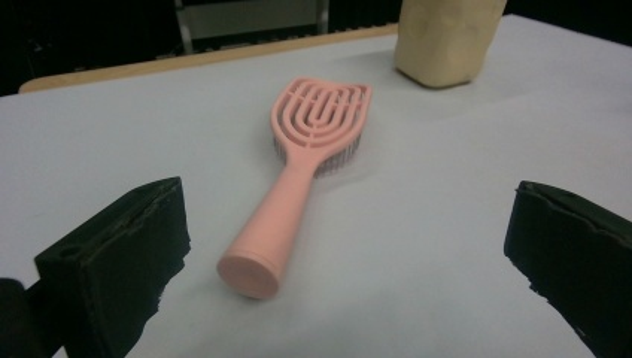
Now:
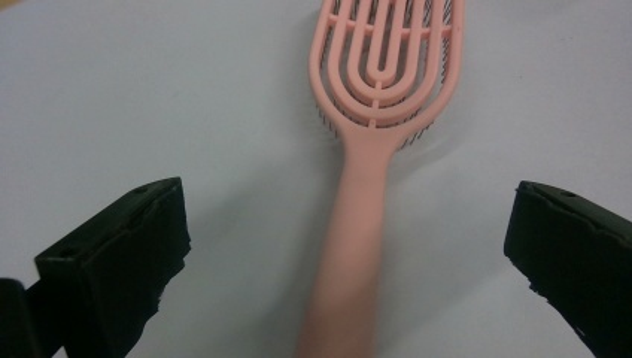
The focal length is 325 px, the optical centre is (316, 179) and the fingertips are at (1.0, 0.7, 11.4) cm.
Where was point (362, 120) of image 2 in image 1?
[302, 143]
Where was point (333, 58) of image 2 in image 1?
[286, 112]
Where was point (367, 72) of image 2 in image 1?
[308, 119]
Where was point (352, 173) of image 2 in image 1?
[289, 169]
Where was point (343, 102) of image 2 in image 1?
[291, 133]
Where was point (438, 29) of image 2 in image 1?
[354, 103]
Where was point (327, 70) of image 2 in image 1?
[282, 118]
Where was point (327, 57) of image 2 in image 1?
[283, 112]
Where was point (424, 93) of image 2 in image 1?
[342, 130]
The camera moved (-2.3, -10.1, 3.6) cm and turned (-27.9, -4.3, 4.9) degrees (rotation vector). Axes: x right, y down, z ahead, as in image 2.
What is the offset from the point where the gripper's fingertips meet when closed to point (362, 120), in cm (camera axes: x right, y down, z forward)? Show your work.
Match in image 1: (302, 143)
Lens distortion: small
Corrected for the turn = (302, 143) rotated by (27.9, 4.3, -4.9) degrees = (315, -41)
Shift in y = -41 - 120 = -161 px
Pixels from centre = -41 - 179 = -220 px
Depth = (focal length * move down - pixels from centre * move ahead) / shift = (325 * (-10.1) - (-220) * 3.6) / (-161) = (-3282.5 - (-792)) / (-161) = -2490.5 / (-161) = 15.5 cm
Right of the camera = (x - centre x) * depth / focal length = (362 - 316) * 15.5 / 325 = 2.2 cm
Down from the camera = (y - centre y) * depth / focal length = (120 - 179) * 15.5 / 325 = -2.8 cm
From the fingertips = (right, down, depth) - fingertips = (2.2, -2.8, 15.5) - (1.0, 0.7, 11.4) = (1.2, -3.5, 4.1) cm
If I closed now, would that point be between the fingertips? no
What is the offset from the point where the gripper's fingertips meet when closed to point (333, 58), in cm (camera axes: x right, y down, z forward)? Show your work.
Match in image 1: (286, 112)
Lens distortion: small
Corrected for the turn = (286, 112) rotated by (27.9, 4.3, -4.9) degrees = (291, -85)
Shift in y = -85 - 58 = -143 px
Pixels from centre = -85 - 179 = -264 px
Depth = (focal length * move down - pixels from centre * move ahead) / shift = (325 * (-10.1) - (-264) * 3.6) / (-143) = (-3282.5 - (-950.4)) / (-143) = -2332.1 / (-143) = 16.3 cm
Right of the camera = (x - centre x) * depth / focal length = (333 - 316) * 16.3 / 325 = 0.9 cm
Down from the camera = (y - centre y) * depth / focal length = (58 - 179) * 16.3 / 325 = -6.1 cm
From the fingertips = (right, down, depth) - fingertips = (0.9, -6.1, 16.3) - (1.0, 0.7, 11.4) = (-0.1, -6.8, 4.9) cm
If I closed now, would that point be between the fingertips? no
